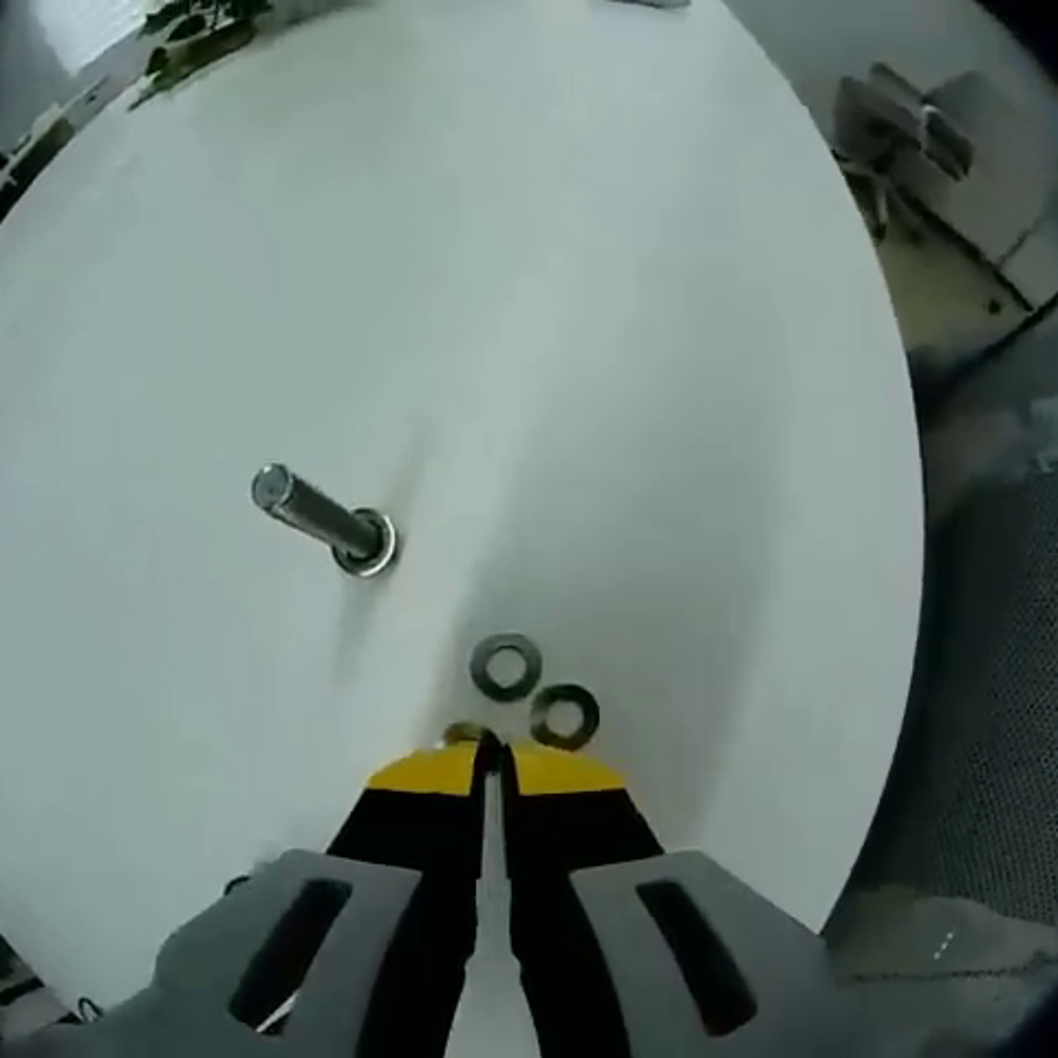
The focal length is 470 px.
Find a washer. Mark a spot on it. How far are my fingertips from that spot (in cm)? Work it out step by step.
Where the fingertips would meet: at (476, 717), depth: about 12.4 cm
Washer: at (503, 693), depth: about 12.7 cm
Forward = object depth - fingertip depth = 12.7 - 12.4 = 0.3 cm
Right of the fingertips: about 0.8 cm
Down from the fingertips: about -0.6 cm
Total distance = sqrt(forward^2 + right^2 + down^2) = sqrt(0.3^2 + 0.8^2 + (-0.6)^2) = 1.0 cm
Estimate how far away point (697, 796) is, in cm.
11.6
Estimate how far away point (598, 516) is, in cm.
13.5
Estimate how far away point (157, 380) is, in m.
0.160
